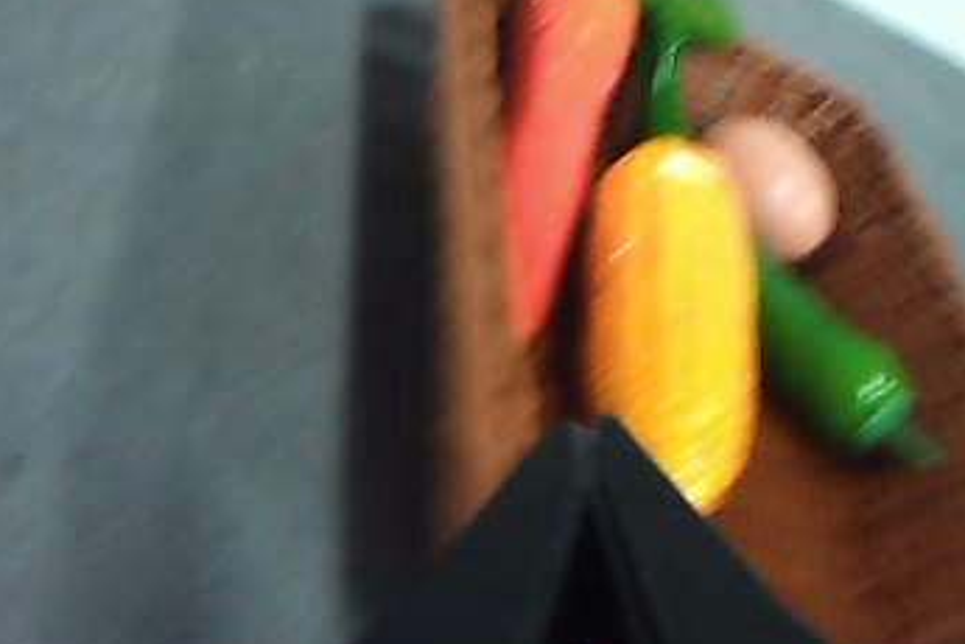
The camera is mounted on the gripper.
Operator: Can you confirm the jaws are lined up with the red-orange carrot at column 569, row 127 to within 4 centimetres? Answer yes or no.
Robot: no
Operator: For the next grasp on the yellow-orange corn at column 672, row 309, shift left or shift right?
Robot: right
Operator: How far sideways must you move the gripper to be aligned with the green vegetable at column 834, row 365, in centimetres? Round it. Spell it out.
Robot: seven centimetres to the right
